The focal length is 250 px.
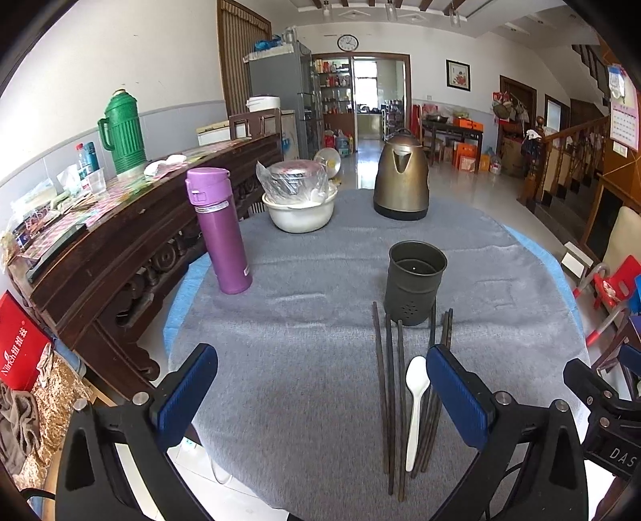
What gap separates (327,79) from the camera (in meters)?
3.225

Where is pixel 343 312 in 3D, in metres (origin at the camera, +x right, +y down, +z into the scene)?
(0.034, 0.055, 0.356)

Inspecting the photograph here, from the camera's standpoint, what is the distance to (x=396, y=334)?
1.043ft

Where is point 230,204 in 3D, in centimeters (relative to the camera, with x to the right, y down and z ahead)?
(-12.7, -10.1, 32.4)

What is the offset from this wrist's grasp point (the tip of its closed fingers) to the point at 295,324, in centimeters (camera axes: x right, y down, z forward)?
(-3.4, 3.5, 21.4)

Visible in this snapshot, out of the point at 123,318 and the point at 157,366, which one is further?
the point at 157,366

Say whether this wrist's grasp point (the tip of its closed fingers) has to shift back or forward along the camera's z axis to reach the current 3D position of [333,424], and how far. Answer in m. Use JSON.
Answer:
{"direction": "forward", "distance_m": 0.099}

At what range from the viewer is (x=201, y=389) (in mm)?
86

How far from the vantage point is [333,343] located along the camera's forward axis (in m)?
0.315

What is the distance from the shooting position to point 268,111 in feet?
4.248

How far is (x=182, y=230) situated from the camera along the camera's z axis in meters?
0.455

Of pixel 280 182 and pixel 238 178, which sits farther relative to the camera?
pixel 238 178

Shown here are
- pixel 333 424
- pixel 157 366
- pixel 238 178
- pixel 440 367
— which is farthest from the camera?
pixel 238 178

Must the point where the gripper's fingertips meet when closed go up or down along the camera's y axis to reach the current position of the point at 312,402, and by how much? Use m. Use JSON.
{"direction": "down", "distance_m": 0.109}

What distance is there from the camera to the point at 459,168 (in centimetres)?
318.9

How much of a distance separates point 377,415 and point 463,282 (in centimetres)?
28.5

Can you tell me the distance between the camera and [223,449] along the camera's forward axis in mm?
205

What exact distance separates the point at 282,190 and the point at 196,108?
5.815 feet

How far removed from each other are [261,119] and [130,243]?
1.372 m

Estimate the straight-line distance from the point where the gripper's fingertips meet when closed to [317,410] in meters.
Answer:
0.162

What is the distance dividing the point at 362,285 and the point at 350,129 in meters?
4.197

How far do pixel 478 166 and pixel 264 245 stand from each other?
415.4 centimetres

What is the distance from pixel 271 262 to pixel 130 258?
0.266 metres

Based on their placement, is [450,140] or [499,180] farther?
[450,140]

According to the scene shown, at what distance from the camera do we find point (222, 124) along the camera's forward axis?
4.425 ft

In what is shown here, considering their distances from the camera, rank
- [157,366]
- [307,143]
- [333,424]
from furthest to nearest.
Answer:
[307,143], [157,366], [333,424]

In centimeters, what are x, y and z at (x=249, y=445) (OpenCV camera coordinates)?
(-7.5, 18.3, 21.0)
